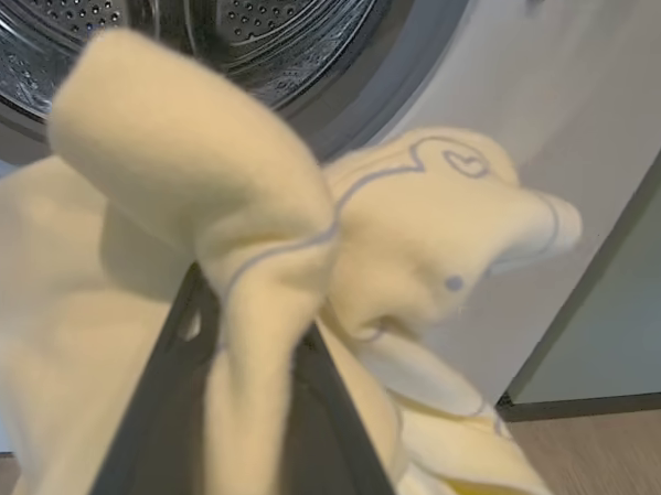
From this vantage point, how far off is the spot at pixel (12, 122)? 12.8 inches
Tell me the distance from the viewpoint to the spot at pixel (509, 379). 20.8 inches
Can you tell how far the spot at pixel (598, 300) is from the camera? 17.6 inches
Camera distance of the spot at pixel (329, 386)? 3.0 inches
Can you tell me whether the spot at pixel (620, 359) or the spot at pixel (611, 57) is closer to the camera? The spot at pixel (611, 57)
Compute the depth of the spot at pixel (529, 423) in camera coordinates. 25.3 inches
